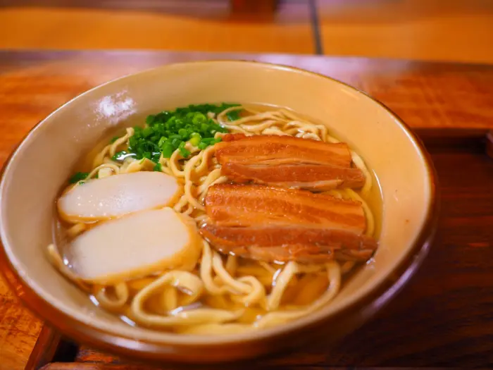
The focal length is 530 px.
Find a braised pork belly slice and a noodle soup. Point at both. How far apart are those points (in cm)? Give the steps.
Braised pork belly slice: at (289, 242), depth: about 24.7 cm
Noodle soup: at (217, 219), depth: about 26.0 cm
Offset across the image: about 3.6 cm
Depth offset = 26.0 - 24.7 = 1.3 cm
Straight-line distance = sqrt(offset across the image^2 + depth offset^2) = sqrt(3.6^2 + 1.3^2) = 3.8 cm
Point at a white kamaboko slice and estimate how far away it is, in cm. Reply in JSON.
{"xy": [136, 247], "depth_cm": 24.9}
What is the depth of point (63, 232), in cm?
26.5
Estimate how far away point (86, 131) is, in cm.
30.3
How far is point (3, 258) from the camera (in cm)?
21.0
